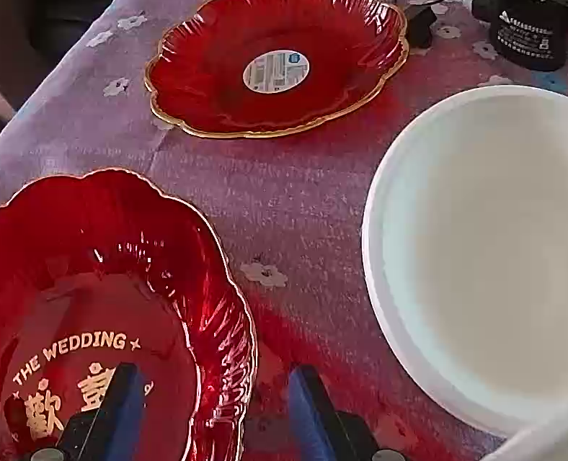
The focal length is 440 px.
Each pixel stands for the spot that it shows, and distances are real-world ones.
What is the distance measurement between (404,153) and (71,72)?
276mm

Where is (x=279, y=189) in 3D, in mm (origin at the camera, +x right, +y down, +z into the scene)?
(-2, -20, 212)

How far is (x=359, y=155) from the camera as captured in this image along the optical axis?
8.33 inches

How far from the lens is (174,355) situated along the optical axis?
18.1cm

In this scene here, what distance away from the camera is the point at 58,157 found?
260mm

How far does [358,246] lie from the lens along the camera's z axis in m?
0.19

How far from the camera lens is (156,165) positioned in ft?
0.78

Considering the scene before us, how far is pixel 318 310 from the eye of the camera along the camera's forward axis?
17.8 centimetres

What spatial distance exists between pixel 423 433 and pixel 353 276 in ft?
0.23

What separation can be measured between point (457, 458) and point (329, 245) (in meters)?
0.10

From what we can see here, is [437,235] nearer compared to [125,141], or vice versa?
[437,235]

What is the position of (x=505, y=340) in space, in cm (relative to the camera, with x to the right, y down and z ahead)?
(8.8, 4.0, 15.3)

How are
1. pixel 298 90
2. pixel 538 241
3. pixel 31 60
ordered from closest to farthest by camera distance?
pixel 538 241
pixel 298 90
pixel 31 60

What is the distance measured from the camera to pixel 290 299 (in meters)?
0.18

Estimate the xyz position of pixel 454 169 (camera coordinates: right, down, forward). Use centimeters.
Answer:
(7.3, -2.6, 17.8)

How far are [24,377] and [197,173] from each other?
0.461 feet

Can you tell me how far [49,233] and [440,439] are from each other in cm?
20.5

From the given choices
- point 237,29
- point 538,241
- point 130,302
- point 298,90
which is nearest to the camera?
point 538,241

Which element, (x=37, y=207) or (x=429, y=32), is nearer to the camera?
(x=37, y=207)

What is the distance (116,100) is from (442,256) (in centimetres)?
22.8

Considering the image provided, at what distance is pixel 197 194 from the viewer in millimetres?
221

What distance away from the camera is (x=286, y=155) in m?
0.22

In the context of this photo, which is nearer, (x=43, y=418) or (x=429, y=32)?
(x=43, y=418)
